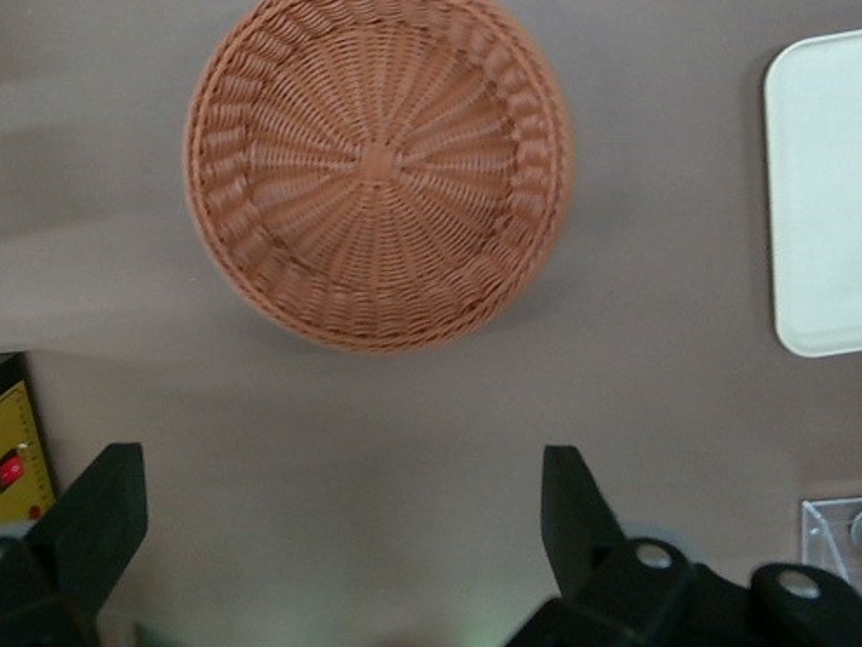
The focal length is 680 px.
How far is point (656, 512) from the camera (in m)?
0.63
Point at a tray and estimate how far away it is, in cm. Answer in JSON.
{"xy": [855, 197], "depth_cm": 55.2}
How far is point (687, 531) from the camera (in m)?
0.63
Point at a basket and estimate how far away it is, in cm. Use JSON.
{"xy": [379, 155], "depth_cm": 55.0}
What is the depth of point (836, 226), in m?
0.56
